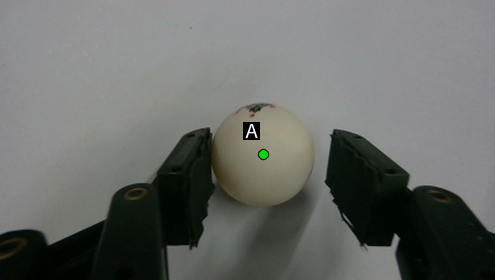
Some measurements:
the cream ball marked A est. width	0.033 metres.
